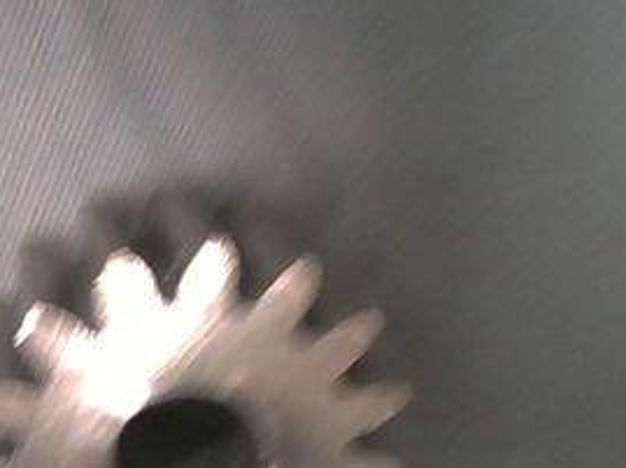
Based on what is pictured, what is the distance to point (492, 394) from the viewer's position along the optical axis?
115 millimetres

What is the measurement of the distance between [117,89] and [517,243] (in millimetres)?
50

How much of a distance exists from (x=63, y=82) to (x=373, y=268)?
41 mm

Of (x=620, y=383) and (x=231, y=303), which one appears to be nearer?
(x=231, y=303)

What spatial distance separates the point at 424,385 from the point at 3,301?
5.2cm

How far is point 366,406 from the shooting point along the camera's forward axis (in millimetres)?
101

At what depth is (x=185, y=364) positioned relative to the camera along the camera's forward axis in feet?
0.304

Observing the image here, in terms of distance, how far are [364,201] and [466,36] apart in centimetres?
2.0

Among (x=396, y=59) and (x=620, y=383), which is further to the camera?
(x=620, y=383)

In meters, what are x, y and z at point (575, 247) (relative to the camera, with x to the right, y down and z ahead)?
(0.030, 0.002, 0.112)

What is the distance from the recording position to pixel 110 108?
0.092 m

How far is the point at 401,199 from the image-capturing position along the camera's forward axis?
4.09 inches

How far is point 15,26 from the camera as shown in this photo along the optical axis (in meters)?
0.087

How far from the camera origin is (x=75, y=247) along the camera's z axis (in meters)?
0.095

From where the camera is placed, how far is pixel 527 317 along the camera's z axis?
11.3cm

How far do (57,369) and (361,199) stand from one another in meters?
0.038

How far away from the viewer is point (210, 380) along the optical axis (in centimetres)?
9.4

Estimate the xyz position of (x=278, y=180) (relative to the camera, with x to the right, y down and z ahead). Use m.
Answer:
(-0.004, -0.006, 0.099)

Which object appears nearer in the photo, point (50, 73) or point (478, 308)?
point (50, 73)

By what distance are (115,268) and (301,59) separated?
0.096 ft

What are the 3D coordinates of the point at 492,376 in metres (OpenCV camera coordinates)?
(0.022, 0.018, 0.114)
